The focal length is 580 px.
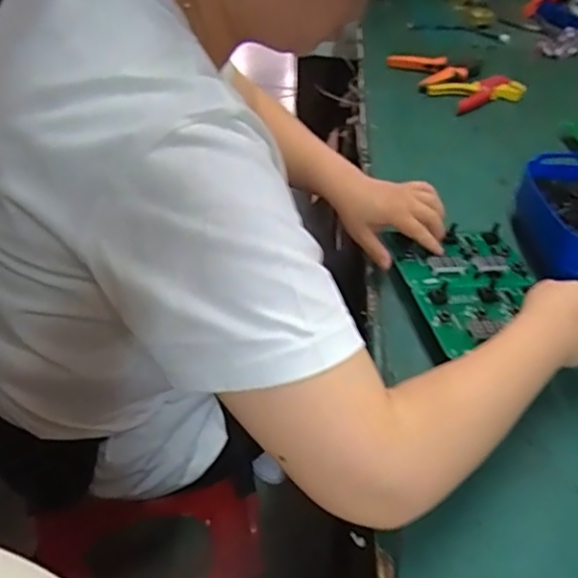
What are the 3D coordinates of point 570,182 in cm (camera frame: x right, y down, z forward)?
(36.9, -13.9, 76.1)

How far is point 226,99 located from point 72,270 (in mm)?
162

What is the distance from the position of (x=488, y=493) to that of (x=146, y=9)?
17.94 inches

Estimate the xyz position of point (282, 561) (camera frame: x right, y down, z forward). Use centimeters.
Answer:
(-1.1, 48.8, 104.2)

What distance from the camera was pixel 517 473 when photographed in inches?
20.03

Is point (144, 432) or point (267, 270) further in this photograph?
point (144, 432)

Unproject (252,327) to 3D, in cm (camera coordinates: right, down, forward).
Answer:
(-2.2, 2.4, 36.1)

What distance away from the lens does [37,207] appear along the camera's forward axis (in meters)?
0.366

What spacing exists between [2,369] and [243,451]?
0.277 m

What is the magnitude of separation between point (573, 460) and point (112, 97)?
48.5 centimetres

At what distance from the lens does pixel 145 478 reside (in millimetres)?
605

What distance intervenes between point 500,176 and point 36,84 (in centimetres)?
68.9

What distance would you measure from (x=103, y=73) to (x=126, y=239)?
0.333 feet

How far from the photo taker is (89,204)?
0.354 meters

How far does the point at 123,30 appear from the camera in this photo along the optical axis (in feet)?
1.201

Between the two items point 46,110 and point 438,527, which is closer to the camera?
point 46,110

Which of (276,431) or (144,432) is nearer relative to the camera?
(276,431)

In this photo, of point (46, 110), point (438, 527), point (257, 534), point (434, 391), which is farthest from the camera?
point (257, 534)

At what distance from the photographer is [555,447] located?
530 mm

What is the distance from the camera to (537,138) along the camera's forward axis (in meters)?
0.942

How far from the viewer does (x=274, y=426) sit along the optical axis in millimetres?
381

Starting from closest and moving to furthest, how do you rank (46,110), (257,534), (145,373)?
(46,110), (145,373), (257,534)

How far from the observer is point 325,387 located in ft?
1.196
